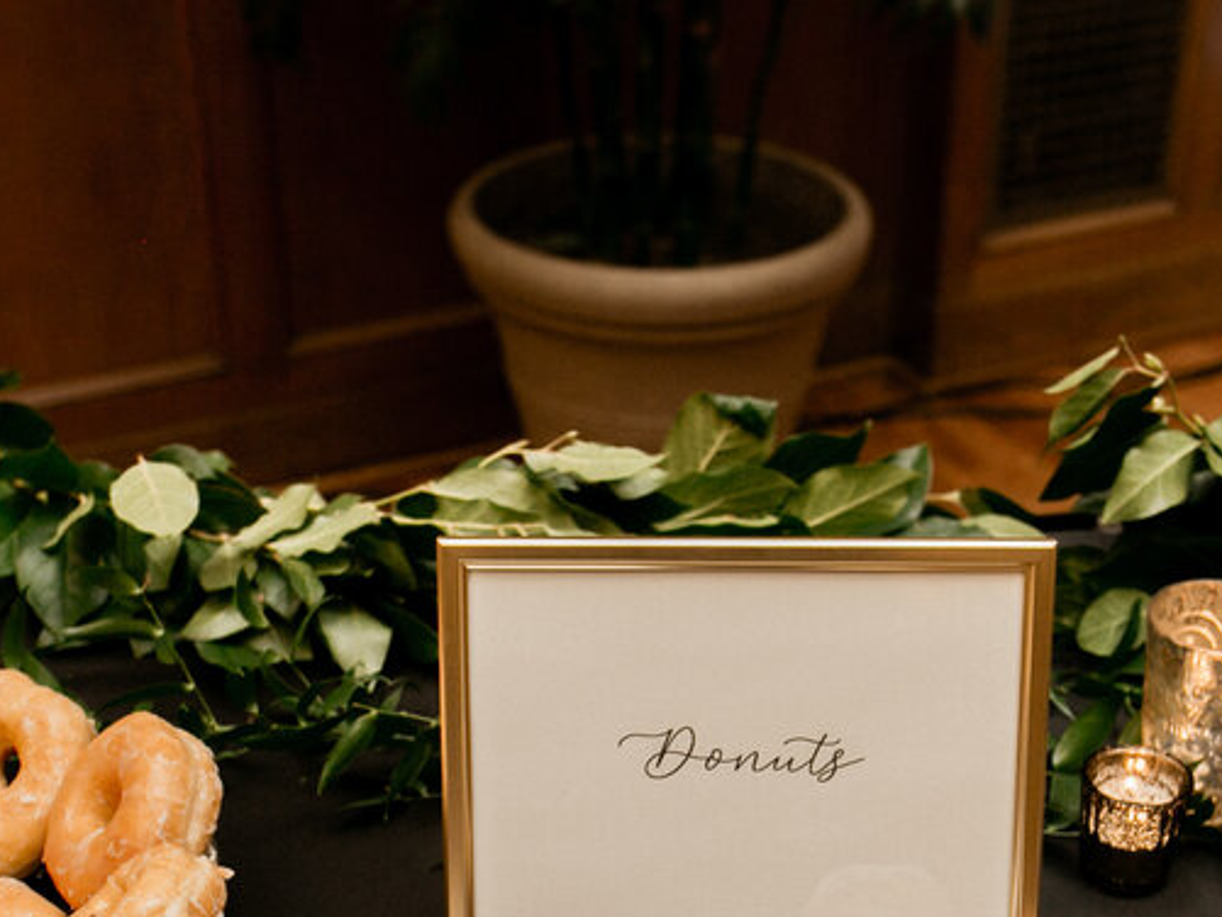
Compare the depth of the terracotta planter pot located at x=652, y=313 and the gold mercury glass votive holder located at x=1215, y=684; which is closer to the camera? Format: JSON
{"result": "gold mercury glass votive holder"}

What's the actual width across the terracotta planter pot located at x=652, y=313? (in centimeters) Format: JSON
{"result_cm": 31}

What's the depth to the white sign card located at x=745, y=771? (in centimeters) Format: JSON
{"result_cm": 125}

